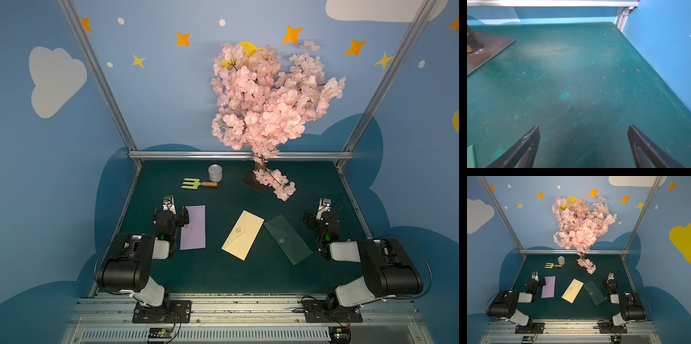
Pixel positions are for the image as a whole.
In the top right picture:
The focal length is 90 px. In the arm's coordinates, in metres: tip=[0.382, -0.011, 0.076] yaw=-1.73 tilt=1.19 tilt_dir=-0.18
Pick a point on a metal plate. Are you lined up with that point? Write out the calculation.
Metal plate: pixel (477, 58)
Where the gripper would land, going straight down: (582, 145)
Error right in the picture ≈ -0.270 m
Error up in the picture ≈ 0.163 m
Picture right, in the arm's axes = (cos(yaw), sin(yaw)) = (cos(-1.73), sin(-1.73)) = (-0.159, -0.987)
Picture up, in the arm's axes = (-sin(yaw), cos(yaw)) = (0.987, -0.159)
Move = error right × picture right + error up × picture up = -0.270 × (-0.159, -0.987) + 0.163 × (0.987, -0.159) = (0.204, 0.241) m
Target = tip + move = (0.382, -0.011) + (0.204, 0.241) = (0.586, 0.230) m
Length of the move = √(0.204² + 0.241²) = 0.316 m
Lined up (within 0.02 m)? 0.316 ≥ 0.02, so no
